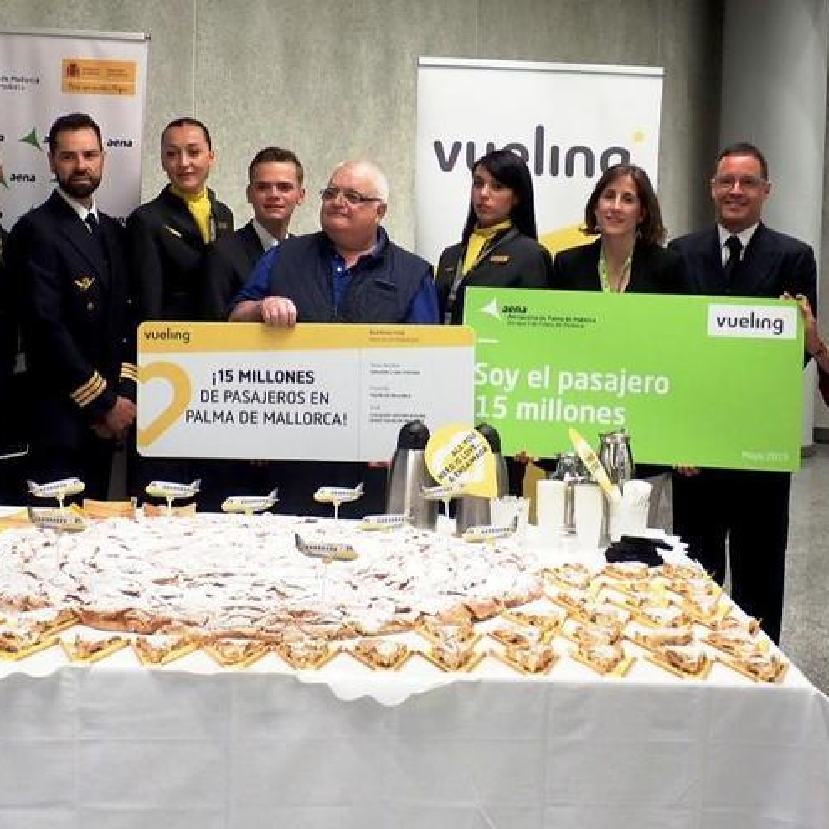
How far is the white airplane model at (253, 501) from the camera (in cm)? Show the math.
Edge pixels: (220, 507), (277, 501)
Physical span across the line of sight ~ 13.0 cm
Span in pixels = sqrt((277 - 220)**2 + (507 - 501)**2) = 57 px
Focal length ~ 1520 px
Distance from the camera = focal length * physical span / span in pixels = 1520 * 13.0 / 57 = 346.7 cm
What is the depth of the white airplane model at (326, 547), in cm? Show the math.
Edge pixels: (294, 544), (357, 558)
Physical span across the line of sight ~ 12.1 cm
Span in pixels = sqrt((357 - 294)**2 + (558 - 544)**2) = 65 px
Distance from the camera = focal length * physical span / span in pixels = 1520 * 12.1 / 65 = 283.0 cm
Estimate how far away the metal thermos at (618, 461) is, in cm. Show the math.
Edge pixels: (612, 431), (622, 486)
Physical span across the line of sight ~ 13.0 cm
Span in pixels = sqrt((622 - 612)**2 + (486 - 431)**2) = 56 px
Distance from the camera = focal length * physical span / span in pixels = 1520 * 13.0 / 56 = 352.9 cm
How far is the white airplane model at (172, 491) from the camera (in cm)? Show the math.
Edge pixels: (144, 491), (200, 490)
Physical span across the line of sight ~ 12.9 cm
Span in pixels = sqrt((200 - 144)**2 + (491 - 490)**2) = 56 px
Distance from the camera = focal length * physical span / span in pixels = 1520 * 12.9 / 56 = 350.1 cm
